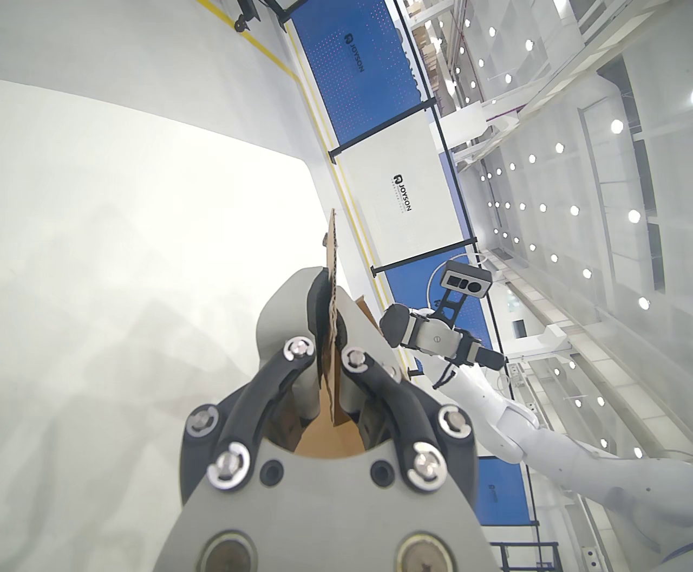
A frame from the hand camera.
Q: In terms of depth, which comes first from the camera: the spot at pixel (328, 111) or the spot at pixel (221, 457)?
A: In this photo, of the spot at pixel (328, 111) and the spot at pixel (221, 457), the one closer to the camera is the spot at pixel (221, 457).
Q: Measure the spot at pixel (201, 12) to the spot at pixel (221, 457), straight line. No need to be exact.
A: Going straight from the spot at pixel (201, 12) to the spot at pixel (221, 457) covers 2.3 m.
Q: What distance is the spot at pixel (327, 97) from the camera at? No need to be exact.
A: From where the picture was taken, the spot at pixel (327, 97) is about 2.7 m away.
